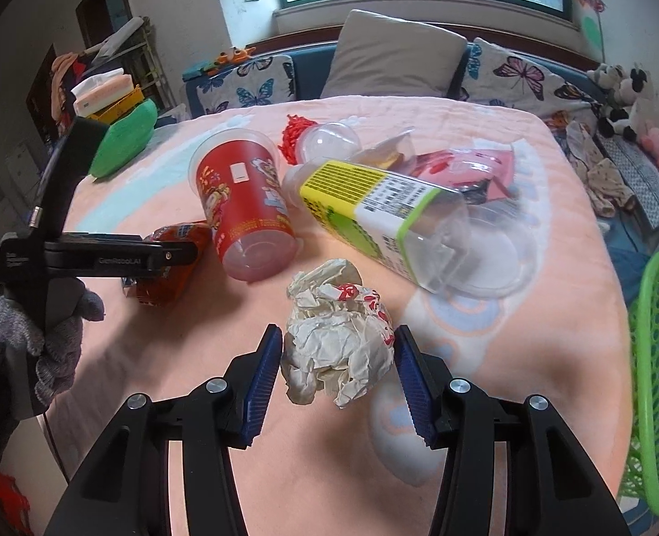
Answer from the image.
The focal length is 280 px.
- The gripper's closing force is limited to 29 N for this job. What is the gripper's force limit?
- 29 N
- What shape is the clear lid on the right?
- Round
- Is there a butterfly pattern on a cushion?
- Yes, there is
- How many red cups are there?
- One red cup
- How much distance separates the camera from the wrapper at (167,281)? Answer in a sentence.
- From the viewpoint of this photo, the wrapper at (167,281) is 8 inches away.
